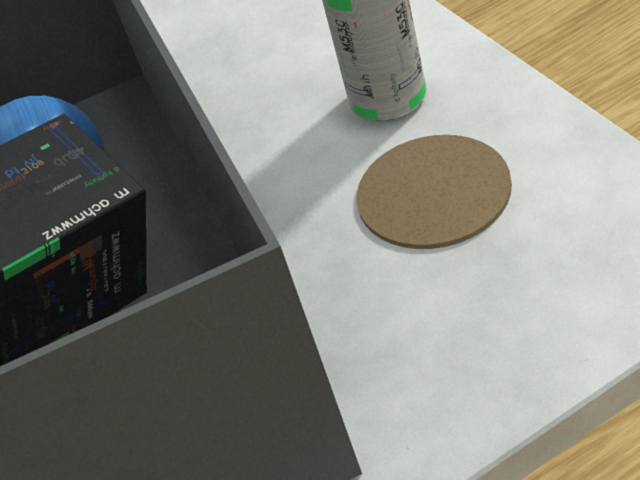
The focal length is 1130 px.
estimated 3D distance, the coaster at 434,191 to point 8,123: 25 centimeters
closer: the coaster at 434,191 or point 36,286: point 36,286
measured depth of point 8,123: 61 centimeters
depth reading for point 272,110: 78 centimeters
further back: point 225,261 or point 113,90: point 113,90
front-most of point 196,399, point 2,35: point 196,399
